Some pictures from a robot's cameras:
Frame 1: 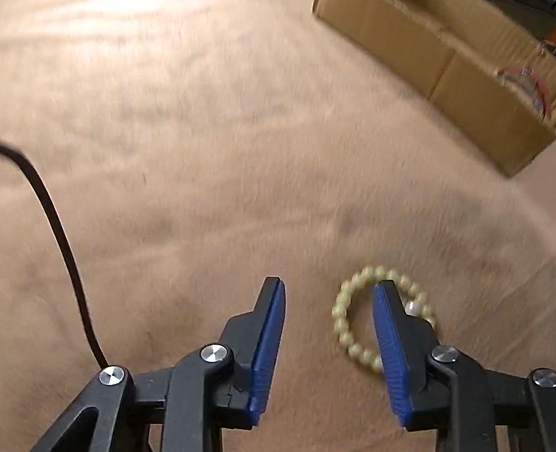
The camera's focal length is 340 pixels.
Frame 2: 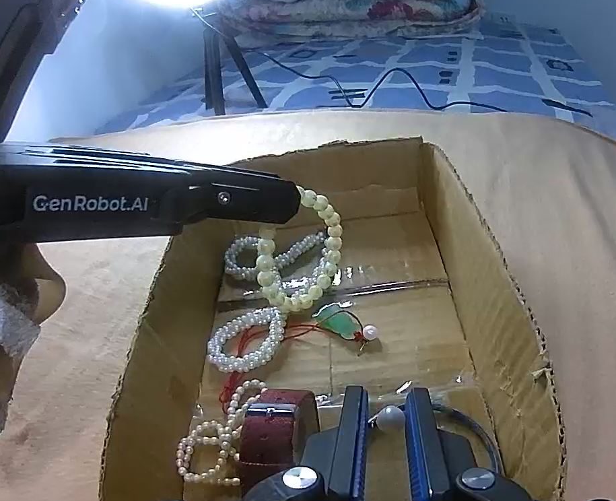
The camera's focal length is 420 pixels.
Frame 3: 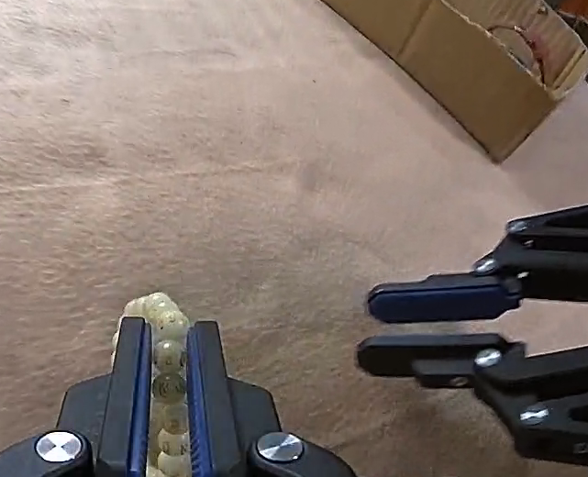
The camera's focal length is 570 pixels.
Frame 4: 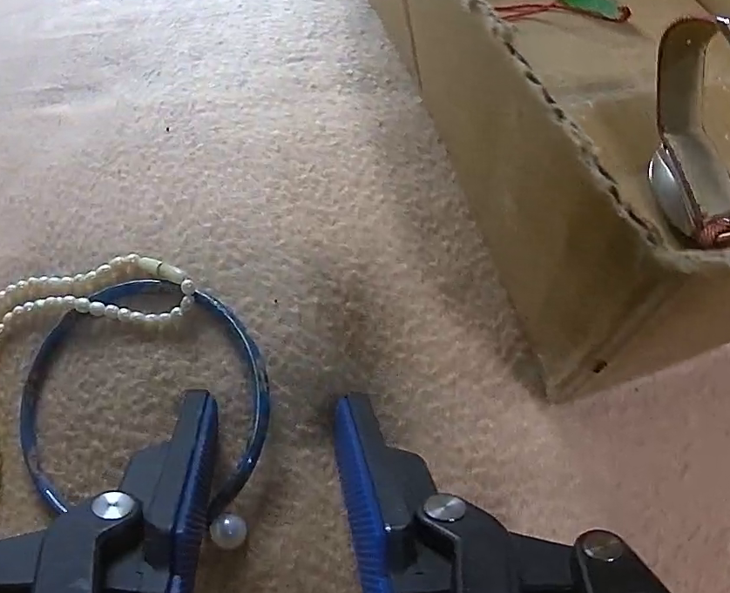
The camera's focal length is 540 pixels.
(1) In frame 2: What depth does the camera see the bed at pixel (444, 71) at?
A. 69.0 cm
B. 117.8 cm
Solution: A. 69.0 cm
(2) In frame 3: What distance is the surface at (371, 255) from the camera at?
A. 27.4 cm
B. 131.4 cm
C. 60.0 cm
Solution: A. 27.4 cm
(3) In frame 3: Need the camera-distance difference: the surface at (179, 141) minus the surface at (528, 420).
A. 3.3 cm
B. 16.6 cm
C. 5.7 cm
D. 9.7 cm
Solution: D. 9.7 cm
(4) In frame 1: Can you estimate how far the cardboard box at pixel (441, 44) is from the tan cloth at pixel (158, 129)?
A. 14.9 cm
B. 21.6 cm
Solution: B. 21.6 cm
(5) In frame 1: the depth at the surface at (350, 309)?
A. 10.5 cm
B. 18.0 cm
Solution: B. 18.0 cm
